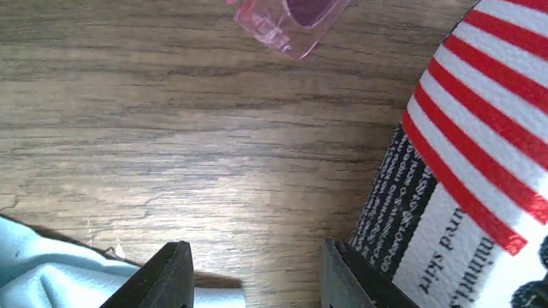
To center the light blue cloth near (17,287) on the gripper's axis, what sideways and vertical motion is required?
8.2 centimetres left; 3.3 centimetres down
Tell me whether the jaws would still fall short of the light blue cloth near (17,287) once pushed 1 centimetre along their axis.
Yes
